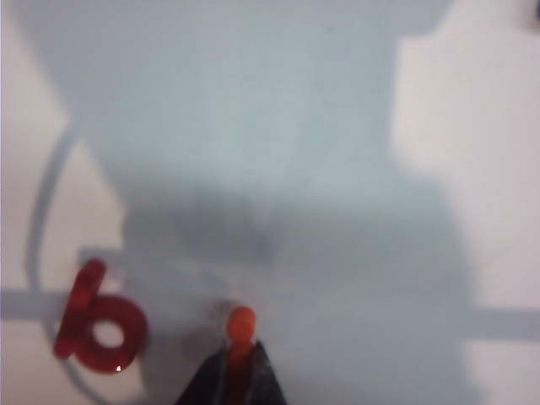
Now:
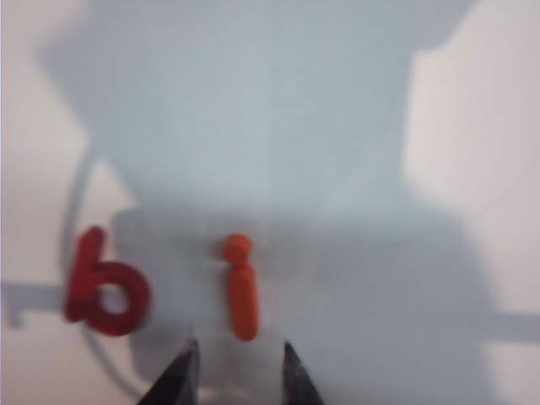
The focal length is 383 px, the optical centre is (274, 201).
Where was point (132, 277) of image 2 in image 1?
[130, 312]
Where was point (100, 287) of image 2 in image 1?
[96, 322]
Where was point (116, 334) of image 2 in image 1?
[110, 371]
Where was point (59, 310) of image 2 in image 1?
[50, 341]
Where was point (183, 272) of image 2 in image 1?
[184, 308]
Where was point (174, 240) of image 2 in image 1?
[176, 277]
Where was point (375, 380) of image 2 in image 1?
out of view
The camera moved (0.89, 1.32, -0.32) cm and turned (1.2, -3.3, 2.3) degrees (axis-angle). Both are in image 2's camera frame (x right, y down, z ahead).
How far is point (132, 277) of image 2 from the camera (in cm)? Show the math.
Same point in image 1: (130, 312)
Lens distortion: small
Without the rotation = (130, 312) rotated by (-1.2, 3.3, -2.3) degrees = (158, 324)
Parallax in y = 324 - 277 = 47 px
Pixels from centre = 324 - 201 = 123 px
Depth = (focal length * move down - pixels from centre * move ahead) / parallax = (383 * 1.32 - 123 * (-0.32)) / 47 = (505.56 - (-39.36)) / 47 = 544.92 / 47 = 11.6 cm
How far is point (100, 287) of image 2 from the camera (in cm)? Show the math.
Same point in image 1: (96, 322)
Lens distortion: small
Without the rotation = (96, 322) rotated by (-1.2, 3.3, -2.3) degrees = (126, 334)
Parallax in y = 334 - 287 = 47 px
Pixels from centre = 334 - 201 = 133 px
Depth = (focal length * move down - pixels from centre * move ahead) / parallax = (383 * 1.32 - 133 * (-0.32)) / 47 = (505.56 - (-42.56)) / 47 = 548.12 / 47 = 11.7 cm
